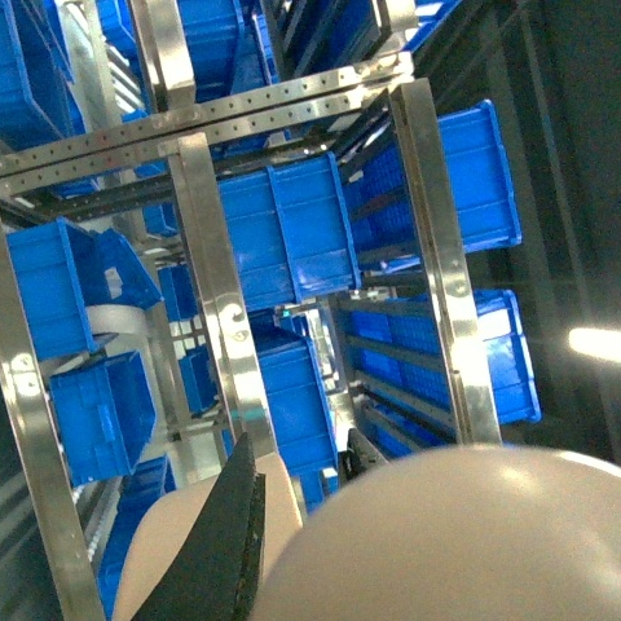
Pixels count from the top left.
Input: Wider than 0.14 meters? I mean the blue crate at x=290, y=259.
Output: yes
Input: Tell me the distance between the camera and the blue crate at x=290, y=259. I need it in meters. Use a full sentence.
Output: The blue crate at x=290, y=259 appears at a camera distance of 1.31 meters.
